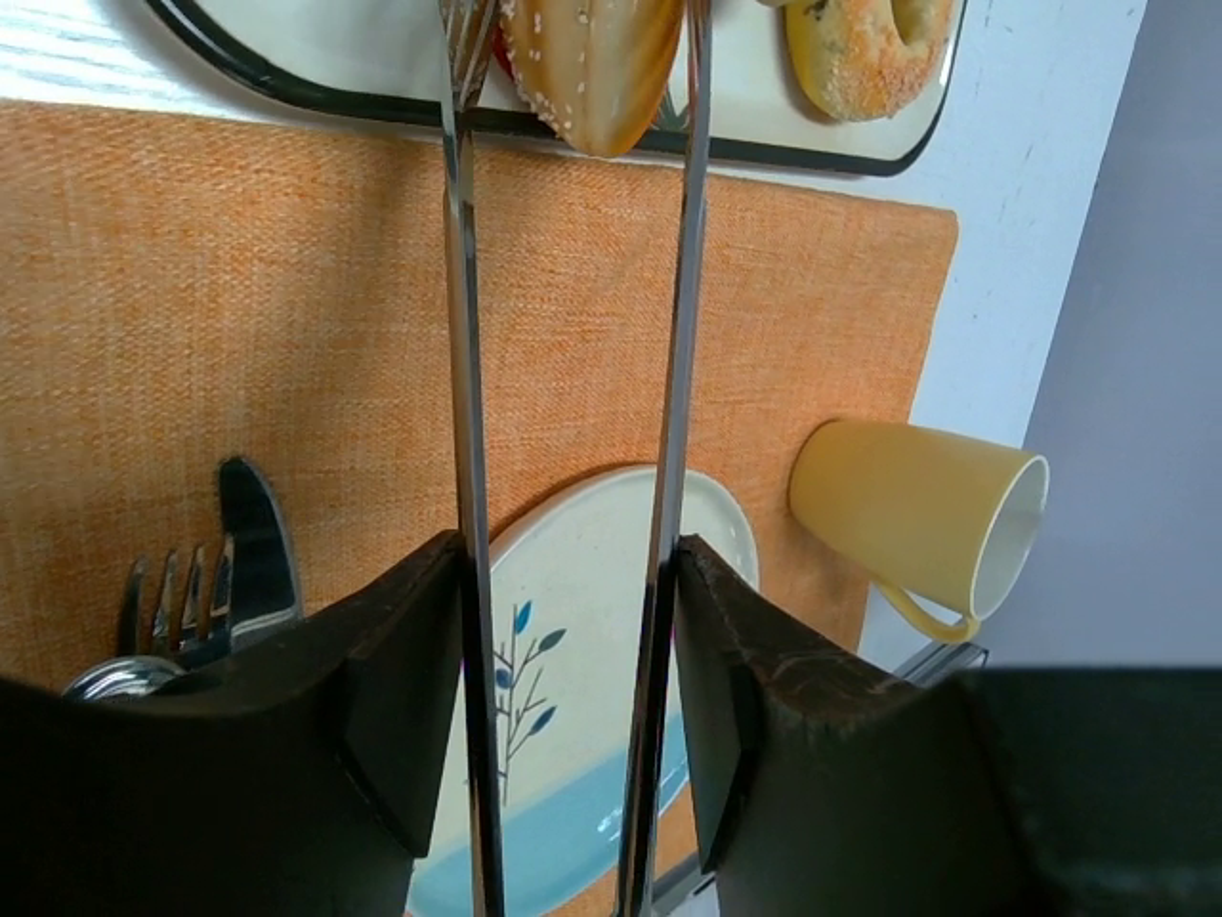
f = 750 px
Side to side, the width of the cup is about 4.8 inches.
The cup at <936, 511> and the bread roll at <592, 62> sit about 9.6 inches from each other.
Of the two, the bread roll at <592, 62> and the plate at <569, 558>, the farther is the plate.
Measured from the camera, the cup is 13.0 inches away.
